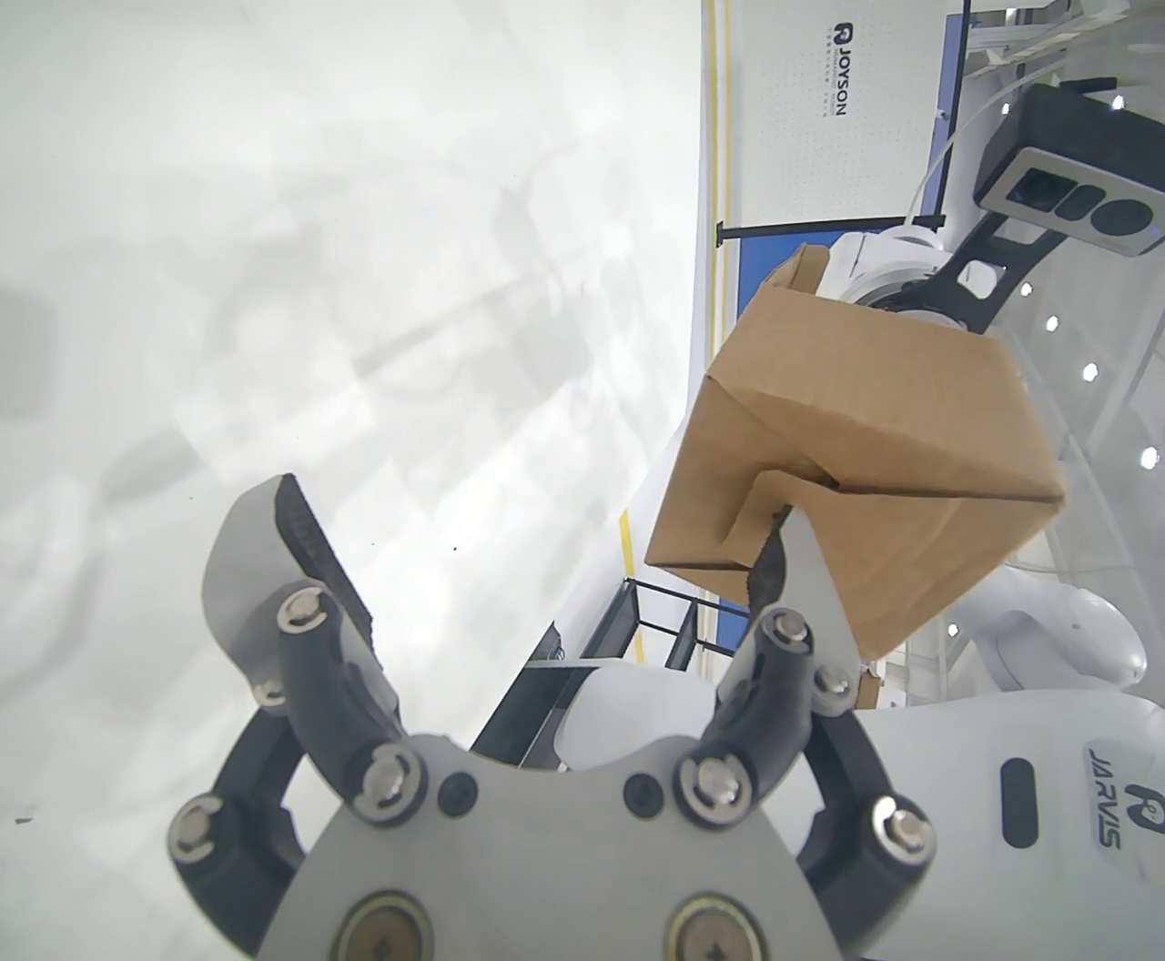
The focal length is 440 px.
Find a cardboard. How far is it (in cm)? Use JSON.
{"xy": [904, 431], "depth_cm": 9.4}
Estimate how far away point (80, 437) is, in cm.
12.3
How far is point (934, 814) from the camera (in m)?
0.317
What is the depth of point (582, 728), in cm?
55.9
